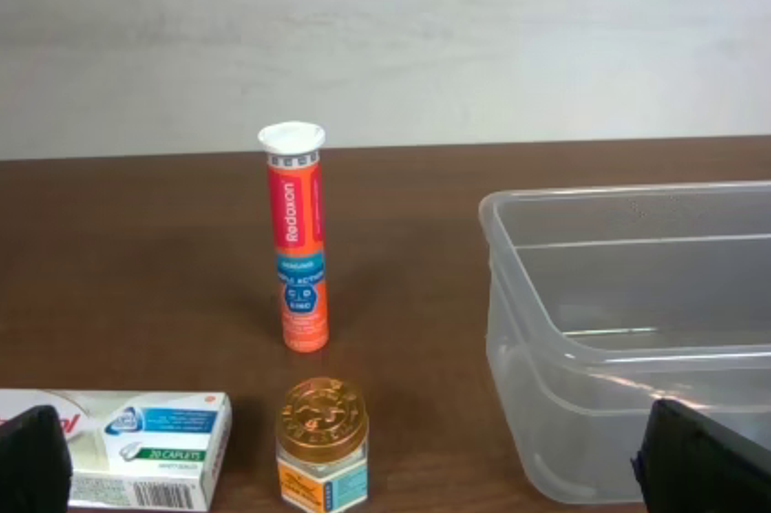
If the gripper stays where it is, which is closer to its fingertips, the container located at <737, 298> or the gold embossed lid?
The gold embossed lid.
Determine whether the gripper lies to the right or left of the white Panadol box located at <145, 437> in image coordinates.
Right.
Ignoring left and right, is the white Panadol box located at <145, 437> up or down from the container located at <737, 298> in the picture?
Down.
